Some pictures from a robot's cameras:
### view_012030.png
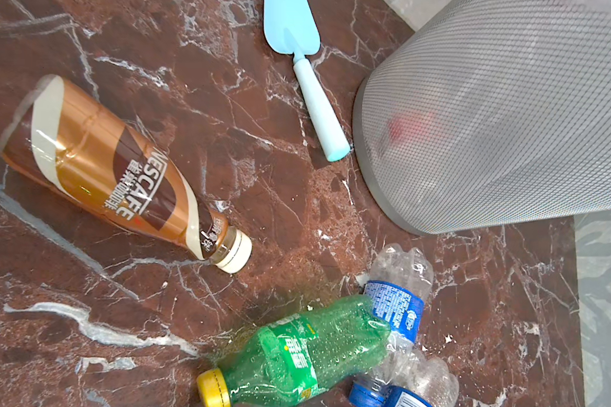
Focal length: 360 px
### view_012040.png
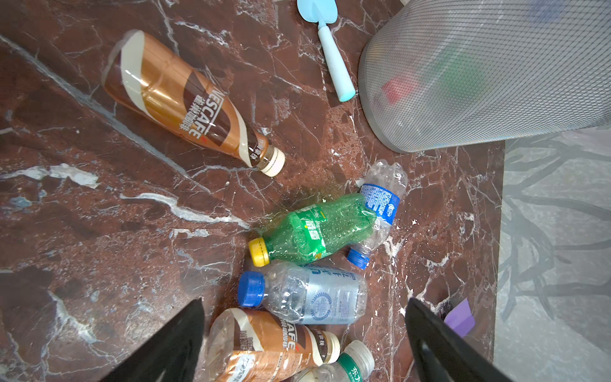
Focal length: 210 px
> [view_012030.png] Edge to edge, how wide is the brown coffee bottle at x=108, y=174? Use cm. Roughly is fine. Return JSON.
{"estimate_cm": 5}
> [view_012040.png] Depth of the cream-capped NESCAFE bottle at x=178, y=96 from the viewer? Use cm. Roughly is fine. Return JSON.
{"estimate_cm": 18}
